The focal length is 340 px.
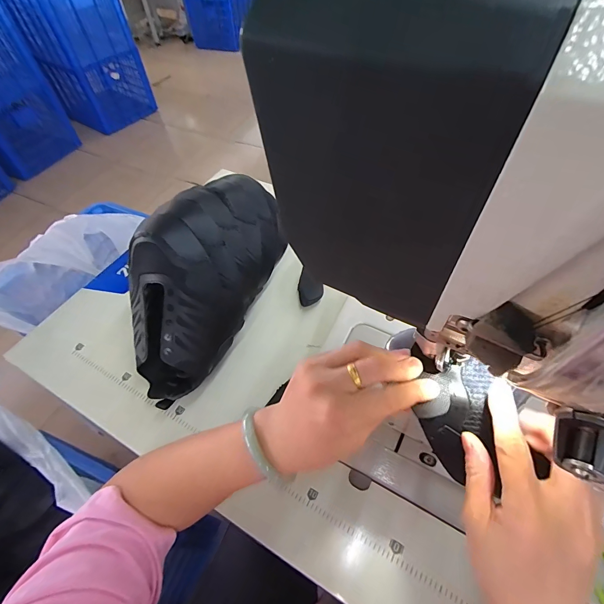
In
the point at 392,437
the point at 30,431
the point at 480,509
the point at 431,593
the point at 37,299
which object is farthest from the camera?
the point at 37,299

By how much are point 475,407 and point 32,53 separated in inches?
106.95

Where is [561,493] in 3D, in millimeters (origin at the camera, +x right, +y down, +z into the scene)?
(155, 114, 206)

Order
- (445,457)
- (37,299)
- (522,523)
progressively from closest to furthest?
(522,523) → (445,457) → (37,299)

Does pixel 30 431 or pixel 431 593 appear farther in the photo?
pixel 30 431

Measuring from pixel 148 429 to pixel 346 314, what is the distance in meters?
0.306

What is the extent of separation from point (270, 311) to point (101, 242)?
68.5 centimetres

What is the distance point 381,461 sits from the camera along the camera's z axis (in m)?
0.402

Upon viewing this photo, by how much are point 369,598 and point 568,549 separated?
22.8 cm

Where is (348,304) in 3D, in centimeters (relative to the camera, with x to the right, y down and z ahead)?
(6.8, 0.4, 50.4)

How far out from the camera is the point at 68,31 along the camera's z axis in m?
1.990

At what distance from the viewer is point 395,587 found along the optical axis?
341mm

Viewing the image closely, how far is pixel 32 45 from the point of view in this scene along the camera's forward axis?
6.185ft

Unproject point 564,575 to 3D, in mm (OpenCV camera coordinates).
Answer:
(147, 153, 193)

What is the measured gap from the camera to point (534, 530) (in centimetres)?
19.6

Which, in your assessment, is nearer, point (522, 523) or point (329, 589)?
point (522, 523)

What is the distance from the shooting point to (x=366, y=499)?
0.387 meters

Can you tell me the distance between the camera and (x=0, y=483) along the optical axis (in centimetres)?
62.8

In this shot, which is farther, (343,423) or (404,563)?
(404,563)

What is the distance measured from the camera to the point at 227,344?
1.473 ft

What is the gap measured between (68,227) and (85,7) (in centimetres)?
206.4

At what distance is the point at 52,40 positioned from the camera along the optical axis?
1953 mm

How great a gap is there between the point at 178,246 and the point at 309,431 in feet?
0.871
